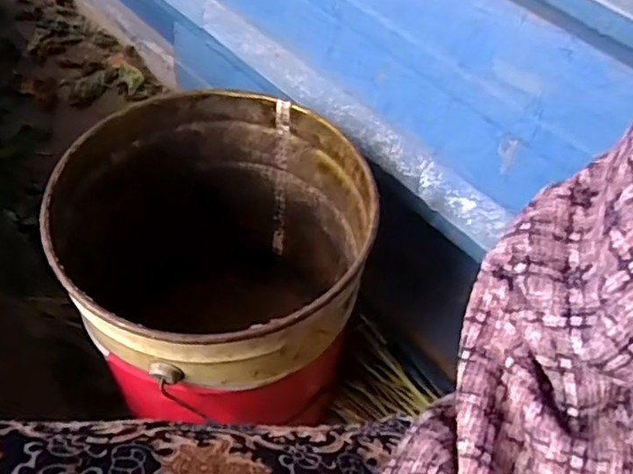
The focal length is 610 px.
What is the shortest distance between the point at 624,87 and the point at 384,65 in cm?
22.7

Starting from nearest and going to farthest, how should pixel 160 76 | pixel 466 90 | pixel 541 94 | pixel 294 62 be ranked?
pixel 541 94 < pixel 466 90 < pixel 294 62 < pixel 160 76

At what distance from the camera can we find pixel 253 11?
71.8cm

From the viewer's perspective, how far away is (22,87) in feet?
3.789

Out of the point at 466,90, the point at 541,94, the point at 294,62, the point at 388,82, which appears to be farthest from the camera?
the point at 294,62

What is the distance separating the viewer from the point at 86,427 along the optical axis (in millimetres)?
223

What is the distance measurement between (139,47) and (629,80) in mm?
960

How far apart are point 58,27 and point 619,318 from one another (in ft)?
4.304

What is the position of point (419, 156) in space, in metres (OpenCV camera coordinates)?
(0.104, -0.082, 0.626)

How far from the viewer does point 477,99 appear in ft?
1.787

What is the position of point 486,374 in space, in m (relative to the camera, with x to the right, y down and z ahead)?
(0.071, 0.058, 0.260)

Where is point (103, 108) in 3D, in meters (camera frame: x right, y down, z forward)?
(-0.397, -0.240, 1.108)

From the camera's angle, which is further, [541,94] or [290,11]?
[290,11]

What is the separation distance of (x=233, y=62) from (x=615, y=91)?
45.5cm

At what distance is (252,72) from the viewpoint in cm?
73.4

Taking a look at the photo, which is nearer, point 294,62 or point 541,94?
point 541,94

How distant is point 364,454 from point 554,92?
34.5 centimetres

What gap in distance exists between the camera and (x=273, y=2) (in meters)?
0.685

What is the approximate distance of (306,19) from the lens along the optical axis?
659 millimetres

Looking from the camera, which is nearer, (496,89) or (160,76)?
(496,89)

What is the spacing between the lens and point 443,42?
0.542m

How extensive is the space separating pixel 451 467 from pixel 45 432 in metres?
0.154

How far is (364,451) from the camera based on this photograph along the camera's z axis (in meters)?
0.272
